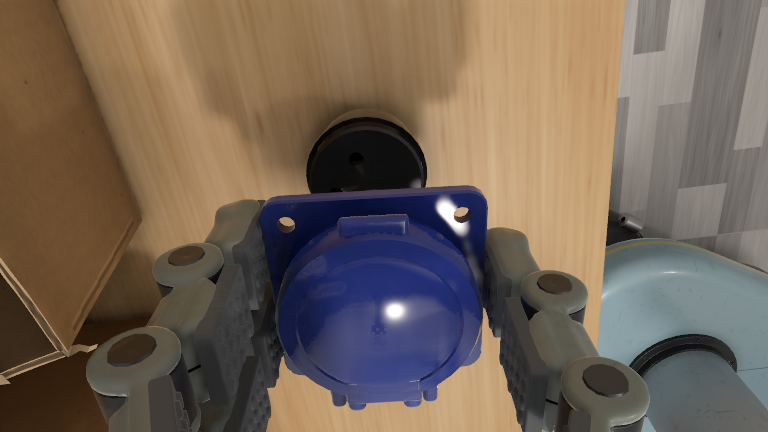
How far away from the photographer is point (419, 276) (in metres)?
0.120

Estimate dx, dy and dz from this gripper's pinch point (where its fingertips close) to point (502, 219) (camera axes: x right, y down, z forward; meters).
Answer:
(0.053, -0.015, 0.081)

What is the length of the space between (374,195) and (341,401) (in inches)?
2.28

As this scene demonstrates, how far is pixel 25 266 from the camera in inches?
5.88

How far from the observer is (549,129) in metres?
0.208

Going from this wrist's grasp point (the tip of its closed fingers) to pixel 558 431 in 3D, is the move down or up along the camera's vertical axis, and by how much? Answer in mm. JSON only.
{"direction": "down", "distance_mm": 24}

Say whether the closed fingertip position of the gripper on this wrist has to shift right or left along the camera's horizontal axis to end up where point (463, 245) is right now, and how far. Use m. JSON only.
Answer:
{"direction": "right", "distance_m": 0.022}

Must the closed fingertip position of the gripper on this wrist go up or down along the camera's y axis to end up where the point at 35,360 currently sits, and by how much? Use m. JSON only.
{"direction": "down", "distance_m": 0.028}

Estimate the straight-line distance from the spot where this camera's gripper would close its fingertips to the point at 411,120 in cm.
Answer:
8.2

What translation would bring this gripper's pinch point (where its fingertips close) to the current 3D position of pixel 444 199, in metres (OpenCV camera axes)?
(0.017, -0.021, -0.017)

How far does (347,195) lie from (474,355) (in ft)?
0.203

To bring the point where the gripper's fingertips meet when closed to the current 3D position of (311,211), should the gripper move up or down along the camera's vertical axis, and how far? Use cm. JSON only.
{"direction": "up", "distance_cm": 1.8}

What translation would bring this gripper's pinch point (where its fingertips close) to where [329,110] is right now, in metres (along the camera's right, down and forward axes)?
(-0.019, -0.058, 0.058)

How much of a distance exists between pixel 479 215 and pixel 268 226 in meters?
0.053

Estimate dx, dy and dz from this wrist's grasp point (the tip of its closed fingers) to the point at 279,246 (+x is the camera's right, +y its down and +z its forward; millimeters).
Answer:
(-25, -9, -12)

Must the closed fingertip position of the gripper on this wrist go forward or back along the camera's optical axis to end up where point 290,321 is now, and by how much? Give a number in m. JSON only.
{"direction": "back", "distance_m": 0.019}

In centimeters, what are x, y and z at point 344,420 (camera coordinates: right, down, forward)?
(-2.1, 11.0, 28.1)

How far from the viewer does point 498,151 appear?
0.695 ft

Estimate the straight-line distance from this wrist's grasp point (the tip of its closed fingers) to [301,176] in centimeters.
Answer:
8.4

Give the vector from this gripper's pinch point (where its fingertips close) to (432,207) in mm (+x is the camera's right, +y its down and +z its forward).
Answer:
(14, -19, -16)
